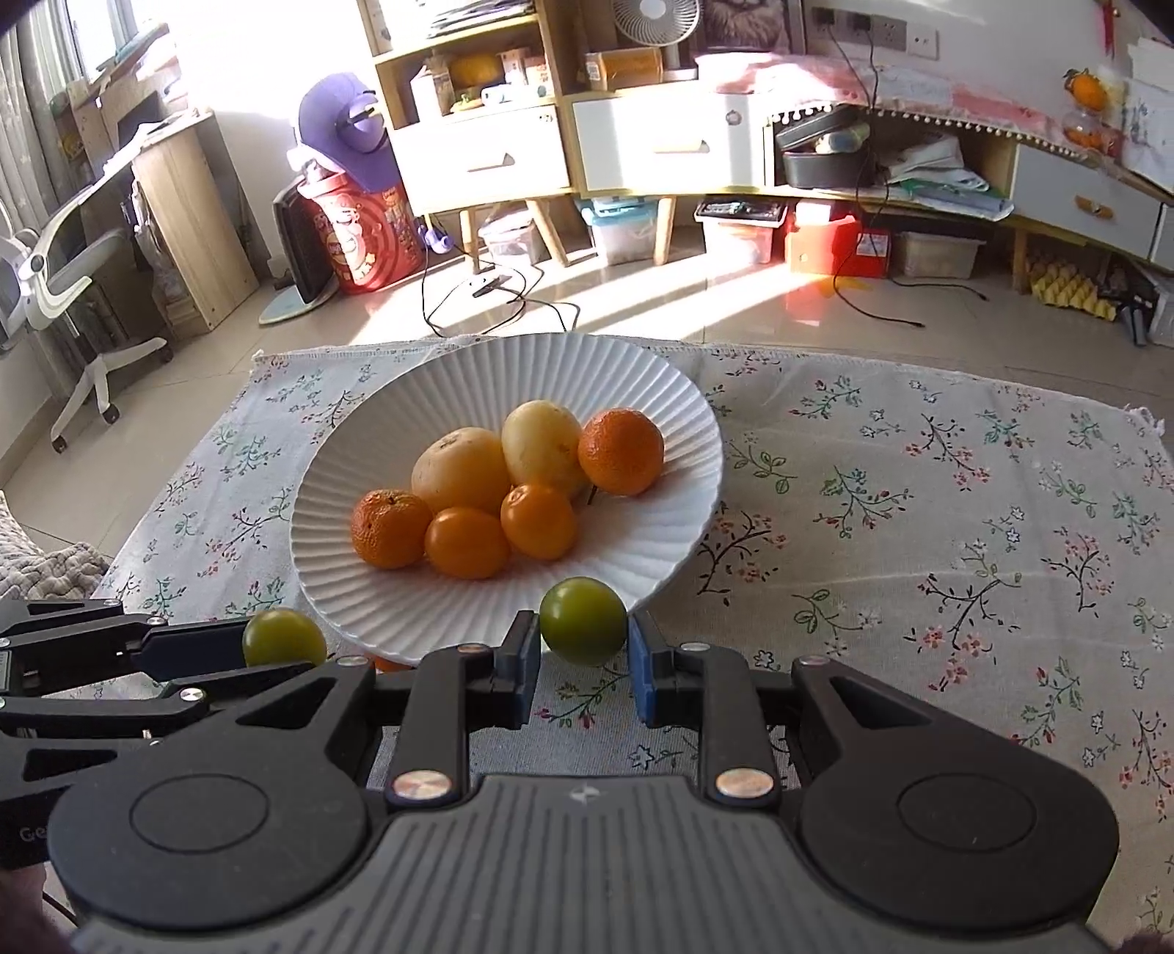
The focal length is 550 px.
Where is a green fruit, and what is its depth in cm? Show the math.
Location: (580, 614)
Edge pixels: (583, 577), (583, 665)
Size in the image = 665 - 577 = 88 px
Physical size: about 2.4 cm
Distance from the camera = focal length * physical size / size in the image = 550 * 2.4 / 88 = 15.0 cm
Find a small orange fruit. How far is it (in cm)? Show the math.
Location: (389, 521)
Edge pixels: (379, 567), (398, 490)
Size in the image = sqrt((398 - 379)^2 + (567 - 490)^2) = 79 px
Physical size: about 3.5 cm
Distance from the camera = focal length * physical size / size in the image = 550 * 3.5 / 79 = 24.4 cm
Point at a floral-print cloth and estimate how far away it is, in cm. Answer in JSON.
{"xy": [963, 538], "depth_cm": 22.3}
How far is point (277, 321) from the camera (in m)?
1.32
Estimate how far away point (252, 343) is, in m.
1.30
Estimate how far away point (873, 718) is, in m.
0.07
